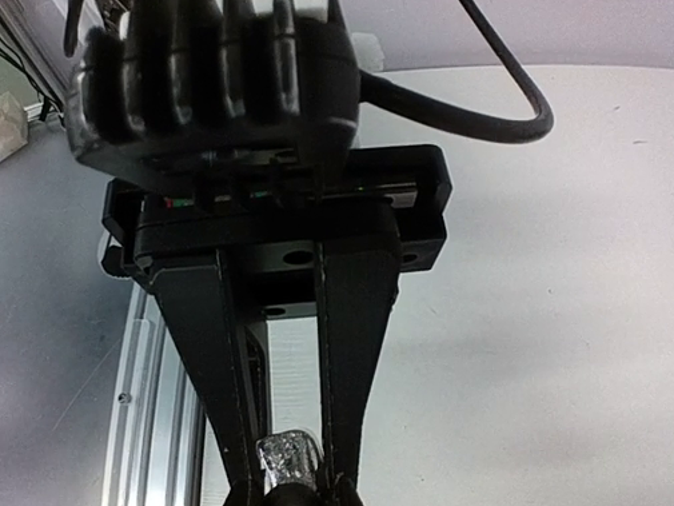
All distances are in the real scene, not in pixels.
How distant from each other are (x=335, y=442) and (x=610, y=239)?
43.9 cm

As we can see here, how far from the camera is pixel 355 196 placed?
0.406 feet

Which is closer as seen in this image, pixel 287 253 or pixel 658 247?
pixel 287 253

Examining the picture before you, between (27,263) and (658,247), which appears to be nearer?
(658,247)

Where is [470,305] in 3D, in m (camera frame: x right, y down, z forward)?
(0.126, 0.048, 0.418)

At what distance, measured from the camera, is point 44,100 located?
2.038 feet

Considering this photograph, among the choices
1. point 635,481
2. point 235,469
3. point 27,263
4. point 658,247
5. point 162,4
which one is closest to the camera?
point 162,4

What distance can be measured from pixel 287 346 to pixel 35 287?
34.1cm

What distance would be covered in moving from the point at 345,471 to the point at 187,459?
31.7 centimetres

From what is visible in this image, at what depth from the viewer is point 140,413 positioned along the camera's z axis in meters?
0.389

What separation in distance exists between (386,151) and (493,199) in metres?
0.380

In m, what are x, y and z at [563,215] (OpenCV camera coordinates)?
(0.244, -0.040, 0.453)

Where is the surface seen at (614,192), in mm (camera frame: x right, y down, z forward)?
(318, -69, 459)

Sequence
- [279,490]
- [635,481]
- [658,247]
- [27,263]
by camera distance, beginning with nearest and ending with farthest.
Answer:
1. [279,490]
2. [635,481]
3. [658,247]
4. [27,263]

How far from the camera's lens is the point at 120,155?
5.0 centimetres

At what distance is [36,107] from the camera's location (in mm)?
655

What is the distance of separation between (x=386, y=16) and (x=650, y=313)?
0.465 m

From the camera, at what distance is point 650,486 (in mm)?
307

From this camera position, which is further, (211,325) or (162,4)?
(211,325)

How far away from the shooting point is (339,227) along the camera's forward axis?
0.116 meters

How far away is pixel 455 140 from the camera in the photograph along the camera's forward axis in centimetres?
52.1

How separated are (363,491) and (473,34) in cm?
56.0

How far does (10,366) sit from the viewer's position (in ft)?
1.429
